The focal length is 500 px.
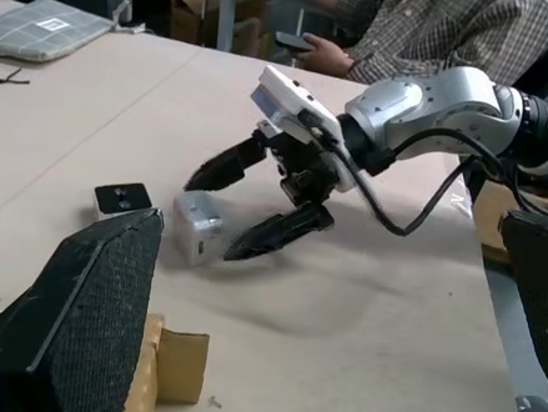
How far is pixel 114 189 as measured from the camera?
0.386 metres

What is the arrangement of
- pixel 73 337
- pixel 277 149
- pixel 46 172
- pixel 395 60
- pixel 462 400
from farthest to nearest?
pixel 395 60 > pixel 46 172 > pixel 277 149 > pixel 462 400 > pixel 73 337

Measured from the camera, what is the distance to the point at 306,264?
0.377 metres

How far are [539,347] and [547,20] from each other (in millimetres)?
935

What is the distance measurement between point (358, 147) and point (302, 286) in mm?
108

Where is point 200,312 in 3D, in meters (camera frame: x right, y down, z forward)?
(-0.047, 0.069, 0.320)

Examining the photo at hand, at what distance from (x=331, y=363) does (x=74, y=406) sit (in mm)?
256

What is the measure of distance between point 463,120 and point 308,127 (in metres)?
0.119

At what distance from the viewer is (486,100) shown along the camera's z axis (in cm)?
34.6

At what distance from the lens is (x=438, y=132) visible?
356mm

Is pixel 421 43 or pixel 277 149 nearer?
pixel 277 149

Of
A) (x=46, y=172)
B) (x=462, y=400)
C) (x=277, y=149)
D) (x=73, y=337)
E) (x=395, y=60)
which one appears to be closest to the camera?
(x=73, y=337)

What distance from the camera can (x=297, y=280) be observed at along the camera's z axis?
0.361 m

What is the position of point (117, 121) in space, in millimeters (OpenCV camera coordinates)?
(-166, -90, 523)

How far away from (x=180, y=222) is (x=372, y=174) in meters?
0.147

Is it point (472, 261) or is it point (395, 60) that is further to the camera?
point (395, 60)

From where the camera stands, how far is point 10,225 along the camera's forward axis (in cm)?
36.2

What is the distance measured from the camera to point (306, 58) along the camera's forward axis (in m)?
0.944

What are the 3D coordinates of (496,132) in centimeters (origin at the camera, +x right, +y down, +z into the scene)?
(16.5, -5.4, 36.1)

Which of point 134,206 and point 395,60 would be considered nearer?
point 134,206

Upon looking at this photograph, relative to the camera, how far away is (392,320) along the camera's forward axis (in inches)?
13.53

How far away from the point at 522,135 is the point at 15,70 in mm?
562

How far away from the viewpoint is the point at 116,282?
0.261 ft
